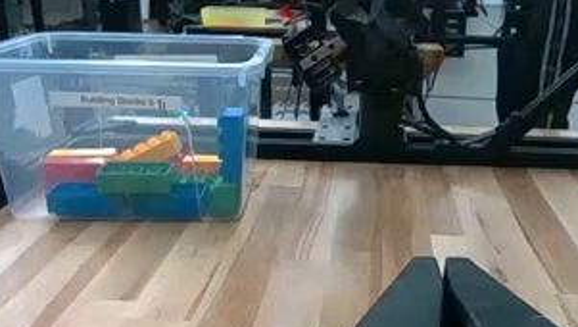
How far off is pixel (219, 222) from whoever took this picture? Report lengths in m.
0.598 m

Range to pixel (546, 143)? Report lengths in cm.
76.8 cm

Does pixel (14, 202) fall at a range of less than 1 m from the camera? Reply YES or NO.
YES

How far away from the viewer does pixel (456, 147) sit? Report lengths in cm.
74.2 cm

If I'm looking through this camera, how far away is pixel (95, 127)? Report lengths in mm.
577 mm

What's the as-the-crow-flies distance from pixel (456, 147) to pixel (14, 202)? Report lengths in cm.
47.3 cm

